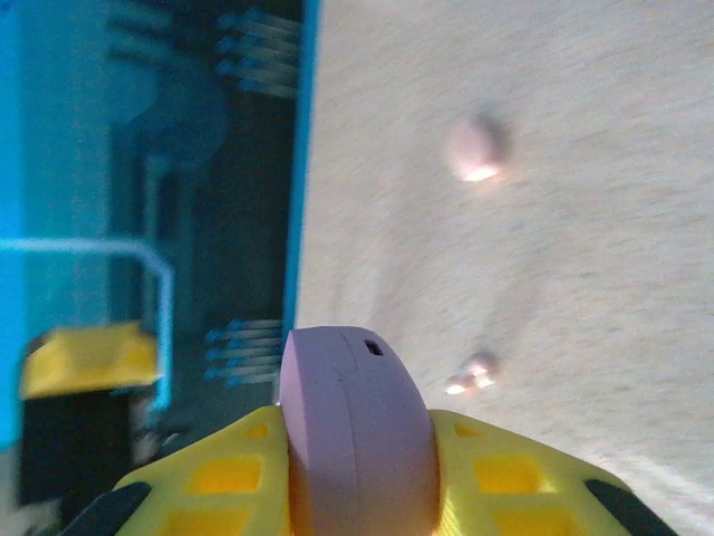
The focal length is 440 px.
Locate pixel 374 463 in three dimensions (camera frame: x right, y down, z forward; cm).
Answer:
(0.3, 3.2, 7.3)

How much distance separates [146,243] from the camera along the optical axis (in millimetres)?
722

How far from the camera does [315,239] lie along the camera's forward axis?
703 millimetres

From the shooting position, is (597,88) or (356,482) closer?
(356,482)

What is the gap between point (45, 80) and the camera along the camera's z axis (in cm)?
62.0

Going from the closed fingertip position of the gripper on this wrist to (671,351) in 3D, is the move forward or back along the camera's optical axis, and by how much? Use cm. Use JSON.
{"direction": "forward", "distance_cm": 15.3}

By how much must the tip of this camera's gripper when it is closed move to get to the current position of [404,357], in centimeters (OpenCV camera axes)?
(4.9, 5.9, 38.6)

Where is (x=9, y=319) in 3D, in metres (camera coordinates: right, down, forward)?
(-0.527, 0.071, 0.651)

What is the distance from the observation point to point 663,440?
0.817 ft

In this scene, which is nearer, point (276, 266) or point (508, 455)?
point (508, 455)

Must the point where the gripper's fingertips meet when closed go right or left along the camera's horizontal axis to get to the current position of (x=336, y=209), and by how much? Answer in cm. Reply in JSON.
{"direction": "left", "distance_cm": 3.4}

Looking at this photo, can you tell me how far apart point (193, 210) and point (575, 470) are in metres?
0.764

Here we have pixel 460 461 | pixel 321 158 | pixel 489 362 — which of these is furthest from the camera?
pixel 321 158

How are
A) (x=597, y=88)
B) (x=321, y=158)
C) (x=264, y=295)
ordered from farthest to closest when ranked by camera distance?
(x=264, y=295) > (x=321, y=158) > (x=597, y=88)

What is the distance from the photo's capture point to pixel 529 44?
0.336 metres

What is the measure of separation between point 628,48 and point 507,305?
193 millimetres

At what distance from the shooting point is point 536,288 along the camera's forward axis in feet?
1.079

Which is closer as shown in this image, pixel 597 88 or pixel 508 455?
pixel 508 455

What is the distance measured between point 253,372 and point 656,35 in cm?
77.8

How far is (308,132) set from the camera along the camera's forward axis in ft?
2.635

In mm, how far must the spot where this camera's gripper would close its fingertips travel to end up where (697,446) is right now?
239

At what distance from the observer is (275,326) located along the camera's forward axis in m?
0.852

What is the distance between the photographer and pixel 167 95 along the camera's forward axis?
0.697 meters

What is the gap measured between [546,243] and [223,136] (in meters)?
0.604

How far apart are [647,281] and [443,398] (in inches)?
8.62

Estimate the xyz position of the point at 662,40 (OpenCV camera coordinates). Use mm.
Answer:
(178, -136, 253)

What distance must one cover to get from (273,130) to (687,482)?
742 millimetres
